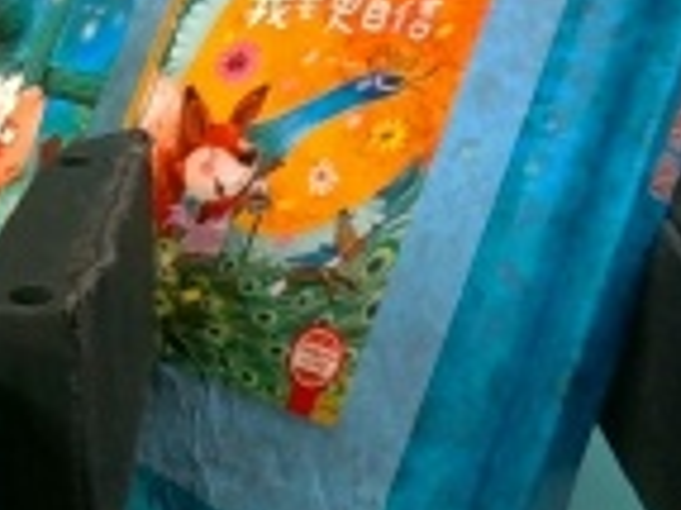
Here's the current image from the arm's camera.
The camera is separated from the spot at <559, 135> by 8.5 cm.
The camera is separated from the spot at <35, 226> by 8.4 cm.
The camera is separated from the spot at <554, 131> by 8.5 cm.
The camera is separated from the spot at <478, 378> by 8.4 cm.
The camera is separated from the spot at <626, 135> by 8.4 cm.
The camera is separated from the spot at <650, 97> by 8.4 cm.
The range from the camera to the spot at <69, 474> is 7.5 cm.
